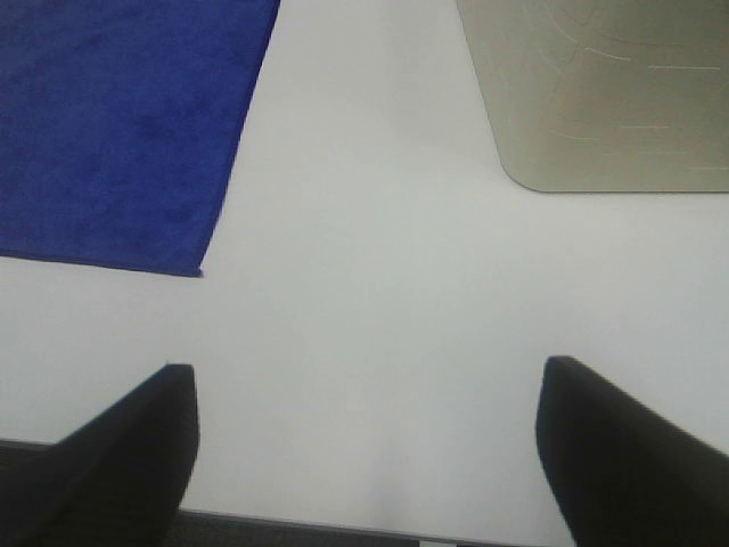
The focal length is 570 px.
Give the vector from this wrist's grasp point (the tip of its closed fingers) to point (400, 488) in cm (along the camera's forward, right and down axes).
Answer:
(18.6, 1.9, 9.4)

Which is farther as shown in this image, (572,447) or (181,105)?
(181,105)

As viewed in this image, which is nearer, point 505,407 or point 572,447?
point 572,447

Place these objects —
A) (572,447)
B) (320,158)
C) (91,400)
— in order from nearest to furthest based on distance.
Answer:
(572,447)
(91,400)
(320,158)

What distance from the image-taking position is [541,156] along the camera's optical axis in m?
0.390

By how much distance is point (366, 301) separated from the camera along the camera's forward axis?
36.7 centimetres

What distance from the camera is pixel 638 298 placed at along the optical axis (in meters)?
0.386

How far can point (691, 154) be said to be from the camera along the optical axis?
15.45 inches

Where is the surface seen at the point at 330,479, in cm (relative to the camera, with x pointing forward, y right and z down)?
(30.6, -1.8, 12.0)

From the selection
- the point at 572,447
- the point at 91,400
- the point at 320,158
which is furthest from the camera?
the point at 320,158

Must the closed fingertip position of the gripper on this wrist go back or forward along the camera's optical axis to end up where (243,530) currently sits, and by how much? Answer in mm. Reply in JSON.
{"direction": "forward", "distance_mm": 170}

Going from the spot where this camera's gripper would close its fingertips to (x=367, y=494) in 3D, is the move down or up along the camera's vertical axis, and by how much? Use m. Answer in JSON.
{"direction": "down", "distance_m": 0.096}

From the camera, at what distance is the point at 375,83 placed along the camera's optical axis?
19.02 inches

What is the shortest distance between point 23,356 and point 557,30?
355mm

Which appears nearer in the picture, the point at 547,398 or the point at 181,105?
the point at 547,398

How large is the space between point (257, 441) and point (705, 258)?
331 millimetres

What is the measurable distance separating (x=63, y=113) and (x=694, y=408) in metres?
0.474

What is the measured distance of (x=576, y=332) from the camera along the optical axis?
36.7 cm

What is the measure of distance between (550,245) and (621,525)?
332mm

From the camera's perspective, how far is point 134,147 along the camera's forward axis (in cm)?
41.6

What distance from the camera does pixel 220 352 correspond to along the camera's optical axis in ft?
1.115

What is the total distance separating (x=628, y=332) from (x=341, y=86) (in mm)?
290

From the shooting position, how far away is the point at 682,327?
0.376 metres

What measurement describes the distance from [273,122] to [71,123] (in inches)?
5.78

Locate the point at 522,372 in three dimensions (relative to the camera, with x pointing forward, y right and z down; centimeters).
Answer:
(34.9, 9.6, 7.2)

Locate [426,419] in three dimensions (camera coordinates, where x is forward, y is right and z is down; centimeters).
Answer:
(32.8, 3.5, 9.5)

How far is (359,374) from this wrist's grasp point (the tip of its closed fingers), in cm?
22.3
